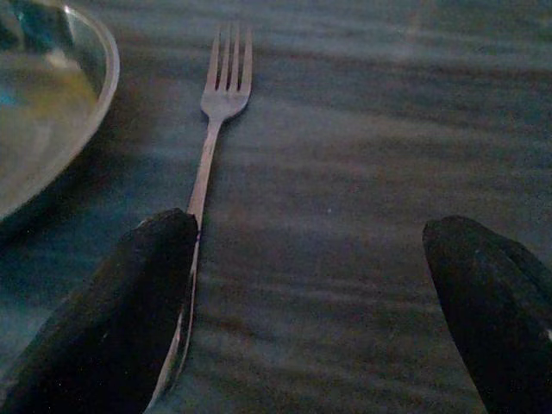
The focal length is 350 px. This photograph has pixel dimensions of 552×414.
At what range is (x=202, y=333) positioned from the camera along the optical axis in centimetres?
10.6

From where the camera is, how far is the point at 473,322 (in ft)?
0.241

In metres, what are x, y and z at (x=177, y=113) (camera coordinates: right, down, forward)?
(-0.042, -0.038, 0.154)

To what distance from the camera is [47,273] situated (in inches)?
4.54

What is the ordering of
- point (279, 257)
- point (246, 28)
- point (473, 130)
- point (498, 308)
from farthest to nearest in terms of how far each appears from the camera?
point (246, 28) > point (473, 130) > point (279, 257) > point (498, 308)

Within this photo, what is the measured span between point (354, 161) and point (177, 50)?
107 millimetres

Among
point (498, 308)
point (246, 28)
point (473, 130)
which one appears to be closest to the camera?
point (498, 308)

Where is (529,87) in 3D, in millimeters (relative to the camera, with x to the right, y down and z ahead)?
(121, -54, 165)

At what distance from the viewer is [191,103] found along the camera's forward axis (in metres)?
0.157

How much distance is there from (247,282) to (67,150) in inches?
2.80

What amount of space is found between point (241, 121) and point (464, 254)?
10.4 cm

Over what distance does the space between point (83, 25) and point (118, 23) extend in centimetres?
5.3

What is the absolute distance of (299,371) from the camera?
0.101 m

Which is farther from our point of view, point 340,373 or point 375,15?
point 375,15

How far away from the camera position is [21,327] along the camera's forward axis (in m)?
0.107

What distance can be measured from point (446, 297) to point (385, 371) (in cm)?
3.0

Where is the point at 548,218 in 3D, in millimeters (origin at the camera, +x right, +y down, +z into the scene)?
(101, 7, 128)

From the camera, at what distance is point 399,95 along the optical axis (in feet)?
0.534

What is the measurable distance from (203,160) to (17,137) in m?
0.079

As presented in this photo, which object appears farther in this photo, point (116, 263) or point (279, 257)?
point (279, 257)

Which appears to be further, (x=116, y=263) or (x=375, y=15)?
(x=375, y=15)

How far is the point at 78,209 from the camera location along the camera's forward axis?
0.128 m

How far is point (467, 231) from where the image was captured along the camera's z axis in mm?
85
